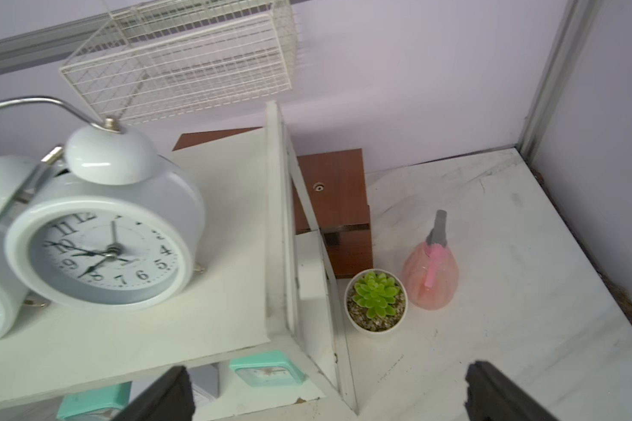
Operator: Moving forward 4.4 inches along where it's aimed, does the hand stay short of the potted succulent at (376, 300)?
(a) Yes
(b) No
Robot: a
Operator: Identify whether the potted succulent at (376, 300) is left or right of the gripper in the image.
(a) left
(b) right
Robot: b
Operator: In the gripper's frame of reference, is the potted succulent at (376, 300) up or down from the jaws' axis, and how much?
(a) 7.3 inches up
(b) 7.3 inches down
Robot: b
